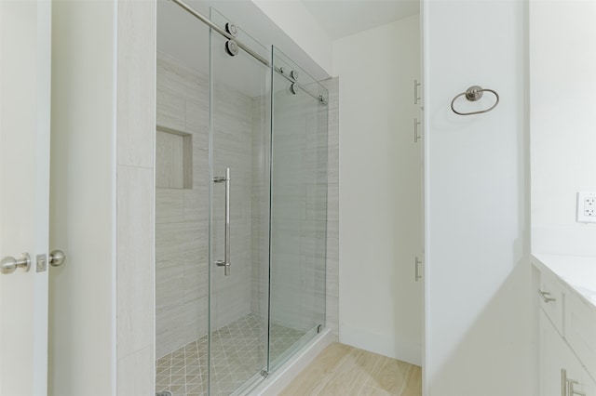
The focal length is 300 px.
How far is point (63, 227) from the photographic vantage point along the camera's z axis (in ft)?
3.26

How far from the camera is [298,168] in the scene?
221 cm

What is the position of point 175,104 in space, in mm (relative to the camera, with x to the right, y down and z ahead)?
(-942, -720, 2287)

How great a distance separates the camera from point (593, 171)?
4.28ft

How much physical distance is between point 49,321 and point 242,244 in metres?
0.91

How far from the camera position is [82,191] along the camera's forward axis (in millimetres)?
943

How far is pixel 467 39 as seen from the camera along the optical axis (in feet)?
5.03

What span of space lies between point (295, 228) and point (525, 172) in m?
1.39

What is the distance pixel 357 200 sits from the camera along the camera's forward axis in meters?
2.37

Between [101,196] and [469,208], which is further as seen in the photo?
[469,208]

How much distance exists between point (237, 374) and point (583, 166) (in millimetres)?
2002

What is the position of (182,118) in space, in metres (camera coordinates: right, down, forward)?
(-0.91, -0.63, 2.35)

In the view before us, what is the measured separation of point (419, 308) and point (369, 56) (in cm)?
194

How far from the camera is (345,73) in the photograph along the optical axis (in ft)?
7.98

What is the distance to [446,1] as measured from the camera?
1.57m

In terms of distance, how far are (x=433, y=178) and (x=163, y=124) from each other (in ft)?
6.19

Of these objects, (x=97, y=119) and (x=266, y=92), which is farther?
(x=266, y=92)

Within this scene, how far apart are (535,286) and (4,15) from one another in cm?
229

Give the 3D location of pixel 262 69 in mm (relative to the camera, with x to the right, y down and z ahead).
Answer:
(-224, -805, 1857)

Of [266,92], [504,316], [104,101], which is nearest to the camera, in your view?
[104,101]

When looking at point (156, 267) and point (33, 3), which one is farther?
point (156, 267)

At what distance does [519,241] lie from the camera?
1.44 metres

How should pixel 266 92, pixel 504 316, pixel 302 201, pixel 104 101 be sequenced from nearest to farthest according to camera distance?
pixel 104 101 < pixel 504 316 < pixel 266 92 < pixel 302 201
